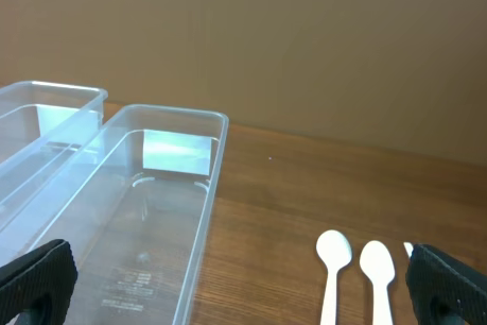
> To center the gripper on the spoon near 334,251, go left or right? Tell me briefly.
The spoon near 334,251 is positioned to the gripper's right.
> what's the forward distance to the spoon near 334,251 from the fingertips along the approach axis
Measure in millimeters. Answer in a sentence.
To be level with the spoon near 334,251, the gripper must still advance 209 millimeters.
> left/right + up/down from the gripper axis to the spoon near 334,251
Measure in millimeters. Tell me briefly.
It's 99 millimeters to the right and 195 millimeters down.
